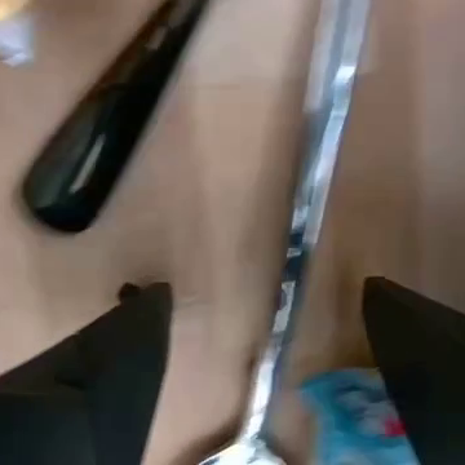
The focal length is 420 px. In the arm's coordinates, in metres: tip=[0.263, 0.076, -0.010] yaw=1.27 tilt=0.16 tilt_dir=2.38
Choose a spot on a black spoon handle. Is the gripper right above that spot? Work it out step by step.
Black spoon handle: pixel (105, 129)
Going straight down, the gripper lands at: (275, 297)
Offset right in the picture ≈ -0.040 m
Offset up in the picture ≈ 0.043 m
Picture right, in the arm's axes = (cos(yaw), sin(yaw)) = (cos(1.27), sin(1.27)) = (0.296, 0.955)
Picture up, in the arm's axes = (-sin(yaw), cos(yaw)) = (-0.955, 0.296)
Move = offset right × picture right + offset up × picture up = -0.040 × (0.296, 0.955) + 0.043 × (-0.955, 0.296) = (-0.053, -0.025) m
Goal = tip + move = (0.263, 0.076) + (-0.053, -0.025) = (0.210, 0.051) m
Distance to move = √((-0.053)² + (-0.025)²) = 0.059 m
Lined up (within 0.02 m)? 0.059 ≥ 0.02, so no
